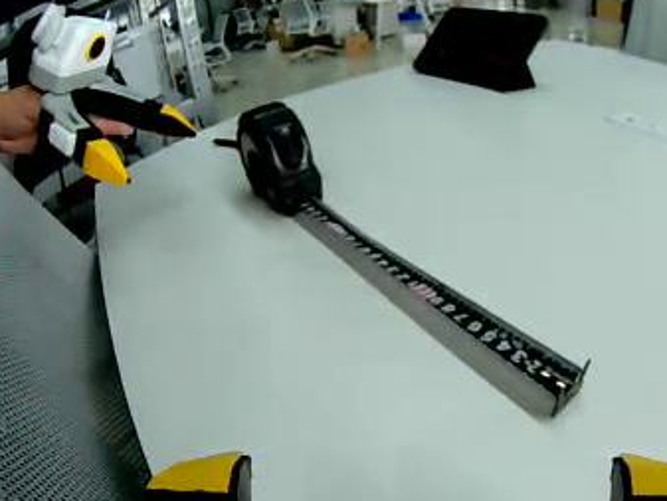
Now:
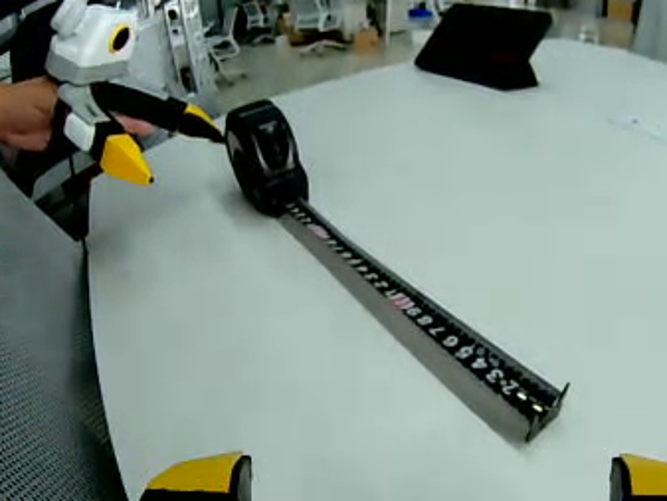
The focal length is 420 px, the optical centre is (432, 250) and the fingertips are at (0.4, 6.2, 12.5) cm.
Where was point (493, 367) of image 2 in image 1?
[517, 348]
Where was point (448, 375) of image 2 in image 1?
[474, 358]
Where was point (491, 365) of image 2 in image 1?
[515, 347]
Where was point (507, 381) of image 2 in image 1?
[531, 361]
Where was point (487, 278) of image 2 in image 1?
[503, 268]
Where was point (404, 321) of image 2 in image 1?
[429, 310]
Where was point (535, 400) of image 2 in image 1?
[559, 377]
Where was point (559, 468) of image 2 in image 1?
[566, 460]
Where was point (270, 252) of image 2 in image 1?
[287, 249]
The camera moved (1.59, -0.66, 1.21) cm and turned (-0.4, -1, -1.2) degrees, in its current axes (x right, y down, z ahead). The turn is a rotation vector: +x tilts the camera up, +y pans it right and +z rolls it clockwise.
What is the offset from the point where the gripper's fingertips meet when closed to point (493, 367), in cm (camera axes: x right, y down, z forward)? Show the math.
Match in image 1: (517, 348)
Lens distortion: small
Without the rotation = (517, 348) rotated by (0.4, 1, 1.2) degrees = (522, 347)
Parallax in x = 522 − 493 = 29 px
Pixels from centre = 522 − 432 = 90 px
Depth = (focal length × move right − pixels from centre × move ahead) ÷ parallax = (420 × 1.59 − 90 × 1.21) ÷ 29 = (667.8 − 108.9) ÷ 29 = 558.9 ÷ 29 = 19.3 cm
Right of the camera ≈ 2.9 cm
Down from the camera ≈ 5.6 cm
From the fingertips = (right, down, depth) − fingertips = (2.9, 5.6, 19.3) − (0.4, 6.2, 12.5) = (2.5, -0.6, 6.8) cm
Between the fingers? no
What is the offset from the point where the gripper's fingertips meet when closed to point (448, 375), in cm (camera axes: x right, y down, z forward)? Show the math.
Match in image 1: (474, 358)
Lens distortion: small
Without the rotation = (474, 358) rotated by (0.4, 1, 1.2) degrees = (479, 356)
Parallax in x = 479 − 448 = 31 px
Pixels from centre = 479 − 432 = 47 px
Depth = (focal length × move right − pixels from centre × move ahead) ÷ parallax = (420 × 1.59 − 47 × 1.21) ÷ 31 = (667.8 − 56.87) ÷ 31 = 610.93 ÷ 31 = 19.7 cm
Right of the camera ≈ 0.7 cm
Down from the camera ≈ 6.1 cm
From the fingertips = (right, down, depth) − fingertips = (0.7, 6.1, 19.7) − (0.4, 6.2, 12.5) = (0.3, -0.1, 7.2) cm
Between the fingers? no
